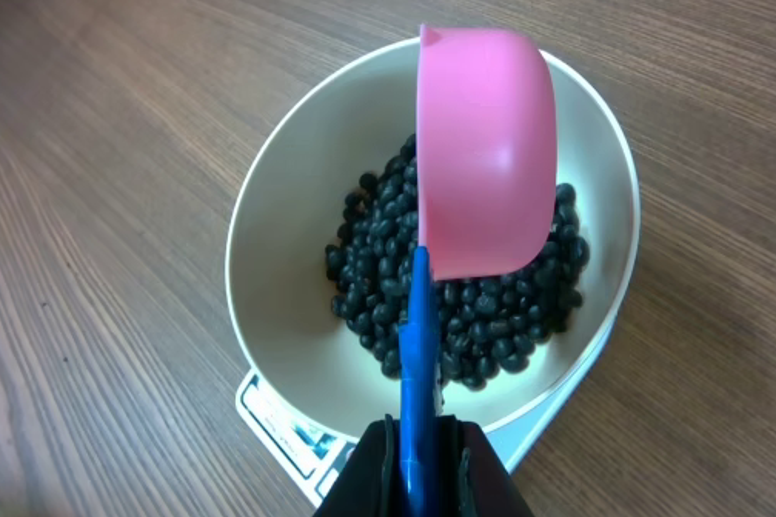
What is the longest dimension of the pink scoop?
approx. 68 millimetres
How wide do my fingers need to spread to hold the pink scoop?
approx. 37 millimetres
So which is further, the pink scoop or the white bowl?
the white bowl
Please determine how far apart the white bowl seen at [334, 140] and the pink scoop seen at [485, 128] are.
approx. 138 millimetres
